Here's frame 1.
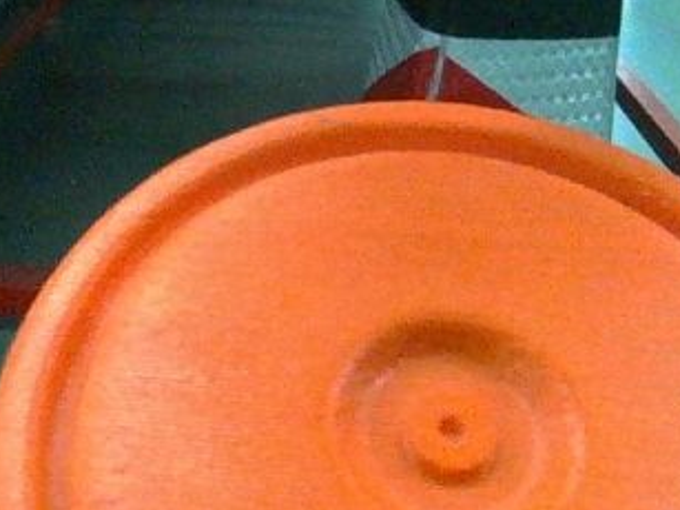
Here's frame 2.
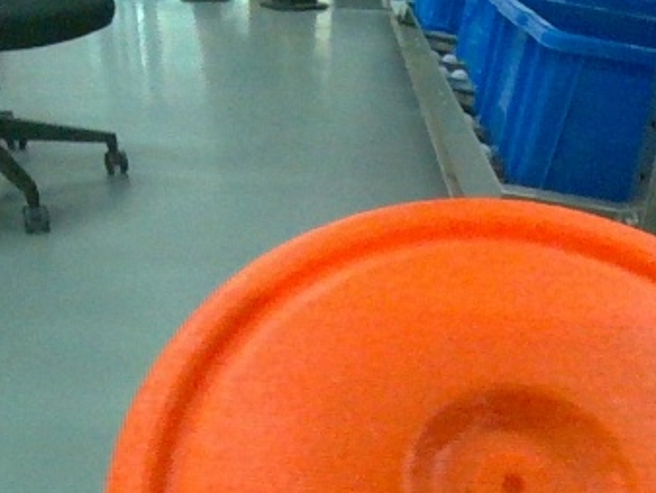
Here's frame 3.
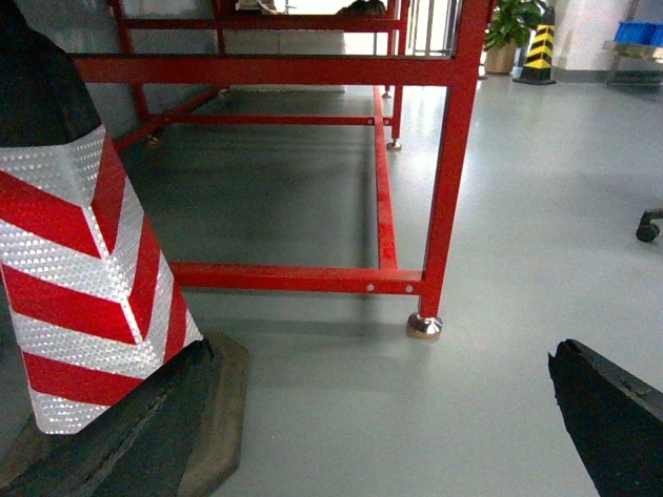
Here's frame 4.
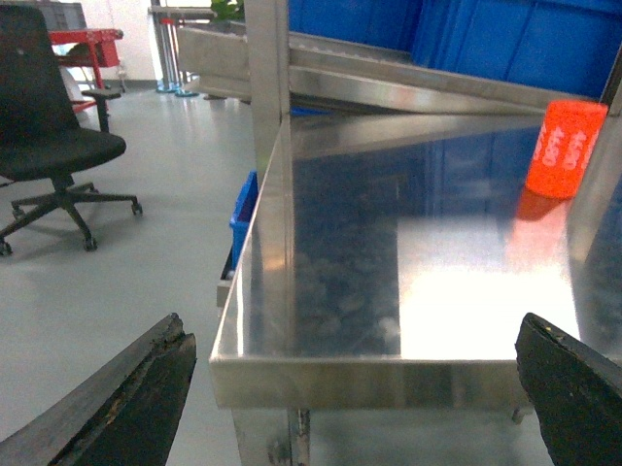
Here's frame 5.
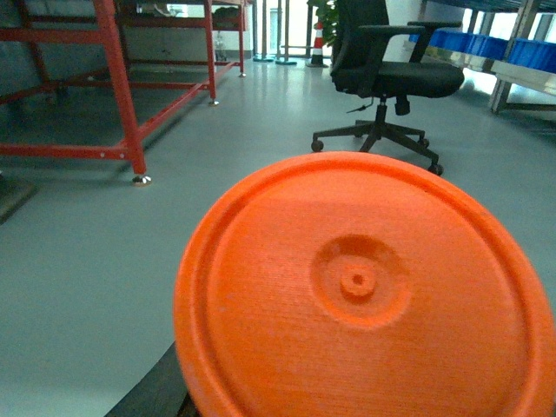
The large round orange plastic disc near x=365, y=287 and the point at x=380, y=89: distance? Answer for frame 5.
In the real scene, the large round orange plastic disc near x=365, y=287 and the point at x=380, y=89 are separated by 152.5 cm, point to point.
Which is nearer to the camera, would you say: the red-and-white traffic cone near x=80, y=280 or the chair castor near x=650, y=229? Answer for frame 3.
Of the red-and-white traffic cone near x=80, y=280 and the chair castor near x=650, y=229, the lower depth value goes to the red-and-white traffic cone.
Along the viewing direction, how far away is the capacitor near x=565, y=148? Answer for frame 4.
The image puts the capacitor near x=565, y=148 at a depth of 36.3 cm.
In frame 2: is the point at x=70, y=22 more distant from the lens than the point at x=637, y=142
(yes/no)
yes
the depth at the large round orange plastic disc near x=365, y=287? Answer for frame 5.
The image puts the large round orange plastic disc near x=365, y=287 at a depth of 6.7 cm.
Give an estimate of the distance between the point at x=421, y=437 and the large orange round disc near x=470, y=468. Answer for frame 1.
Measured point to point, the point at x=421, y=437 and the large orange round disc near x=470, y=468 are 0.8 cm apart.
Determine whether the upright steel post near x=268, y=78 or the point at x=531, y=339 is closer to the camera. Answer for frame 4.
Of the upright steel post near x=268, y=78 and the point at x=531, y=339, the shallower in depth is the point at x=531, y=339.
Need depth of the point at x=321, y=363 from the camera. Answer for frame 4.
The camera depth at the point at x=321, y=363 is 21.9 cm.
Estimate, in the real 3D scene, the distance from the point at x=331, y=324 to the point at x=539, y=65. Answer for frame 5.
A string stretched from the point at x=331, y=324 to the point at x=539, y=65 would measure 266.1 cm.
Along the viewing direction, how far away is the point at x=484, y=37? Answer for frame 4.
Relative to the camera, the point at x=484, y=37 sits at a depth of 71.7 cm.
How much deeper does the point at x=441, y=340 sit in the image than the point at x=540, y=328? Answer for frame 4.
Behind the point at x=540, y=328, at a greater camera distance, sits the point at x=441, y=340, by 13.9 cm.
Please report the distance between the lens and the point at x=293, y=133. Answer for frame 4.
The camera sees the point at x=293, y=133 at a depth of 60.6 cm.
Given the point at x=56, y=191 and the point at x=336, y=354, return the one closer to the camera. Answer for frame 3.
Of the point at x=336, y=354 and the point at x=56, y=191, the one nearer the lens is the point at x=56, y=191.
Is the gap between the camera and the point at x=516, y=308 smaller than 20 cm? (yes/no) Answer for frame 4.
no
